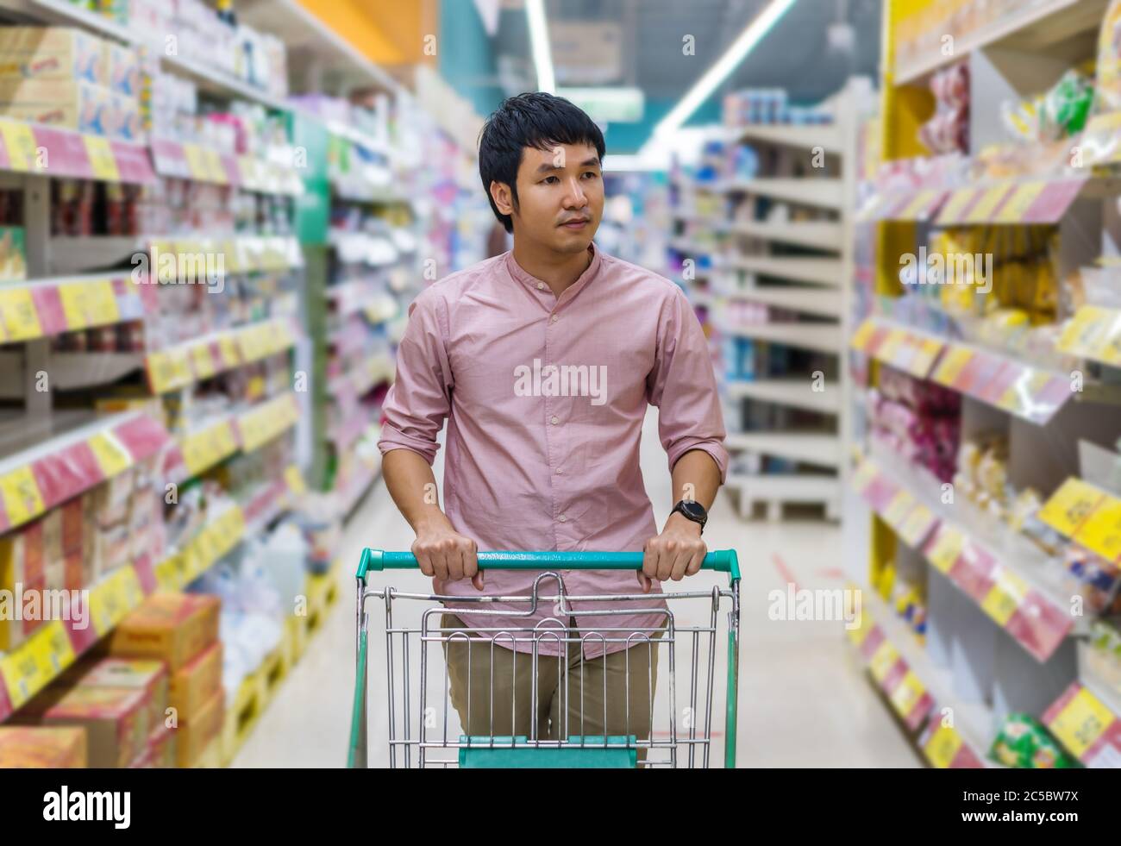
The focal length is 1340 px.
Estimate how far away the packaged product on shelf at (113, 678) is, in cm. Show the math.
Endpoints: (69, 691), (168, 691)
Actual size ≈ 24.0 cm
Apparent size = 168 − 69 = 99 px
Distance from the camera = focal length × actual size ÷ apparent size = 1340 × 24.0 ÷ 99 = 324.8 cm
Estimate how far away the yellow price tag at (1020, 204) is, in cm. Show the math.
Endpoints: (994, 222), (1046, 182)
Actual size ≈ 14.2 cm
Apparent size = √((1046 − 994)² + (222 − 182)²) = 66 px
Distance from the camera = focal length × actual size ÷ apparent size = 1340 × 14.2 ÷ 66 = 288.3 cm
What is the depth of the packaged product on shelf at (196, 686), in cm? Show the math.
Endpoints: (220, 642), (180, 721)
Actual size ≈ 22.9 cm
Apparent size = √((220 − 180)² + (721 − 642)²) = 89 px
Distance from the camera = focal length × actual size ÷ apparent size = 1340 × 22.9 ÷ 89 = 344.8 cm
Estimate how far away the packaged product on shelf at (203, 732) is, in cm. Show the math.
Endpoints: (224, 695), (175, 764)
Actual size ≈ 21.9 cm
Apparent size = √((224 − 175)² + (764 − 695)²) = 85 px
Distance from the camera = focal length × actual size ÷ apparent size = 1340 × 21.9 ÷ 85 = 345.2 cm
